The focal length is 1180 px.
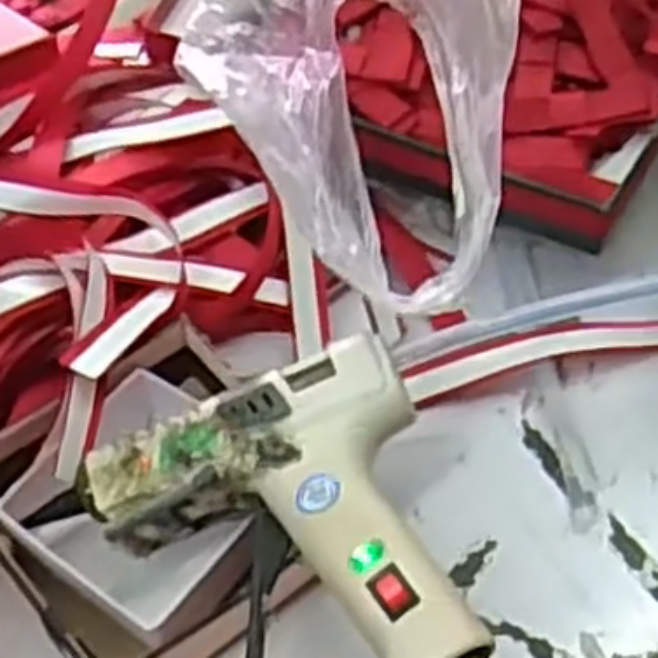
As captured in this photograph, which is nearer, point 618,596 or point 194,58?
point 618,596

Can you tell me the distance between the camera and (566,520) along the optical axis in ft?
1.415

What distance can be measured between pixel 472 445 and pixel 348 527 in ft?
0.327

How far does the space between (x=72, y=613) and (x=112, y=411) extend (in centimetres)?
7.3

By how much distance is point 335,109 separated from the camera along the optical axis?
1.315 feet

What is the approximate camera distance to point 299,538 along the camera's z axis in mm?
373

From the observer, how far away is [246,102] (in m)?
0.435

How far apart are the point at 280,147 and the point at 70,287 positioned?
0.298 ft

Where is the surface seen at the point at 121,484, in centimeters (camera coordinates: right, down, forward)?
(-6.8, 5.1, 39.1)

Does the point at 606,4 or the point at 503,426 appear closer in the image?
the point at 503,426

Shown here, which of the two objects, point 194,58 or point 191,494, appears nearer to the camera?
point 191,494

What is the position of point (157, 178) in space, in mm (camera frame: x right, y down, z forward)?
(-69, -61, 485)

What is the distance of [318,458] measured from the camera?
1.245 ft

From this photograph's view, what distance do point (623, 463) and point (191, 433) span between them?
165 millimetres

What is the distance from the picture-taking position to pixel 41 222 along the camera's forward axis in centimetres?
47.3

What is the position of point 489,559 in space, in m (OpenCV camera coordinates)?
(0.058, 0.083, 0.423)

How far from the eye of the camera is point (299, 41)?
0.432 meters

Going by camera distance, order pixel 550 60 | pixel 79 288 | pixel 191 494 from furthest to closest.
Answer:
pixel 550 60 > pixel 79 288 > pixel 191 494

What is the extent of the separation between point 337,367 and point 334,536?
0.057m

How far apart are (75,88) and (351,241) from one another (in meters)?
0.197

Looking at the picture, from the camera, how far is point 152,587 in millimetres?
420

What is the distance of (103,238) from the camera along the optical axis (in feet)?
1.542

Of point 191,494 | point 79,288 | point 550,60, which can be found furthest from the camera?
point 550,60
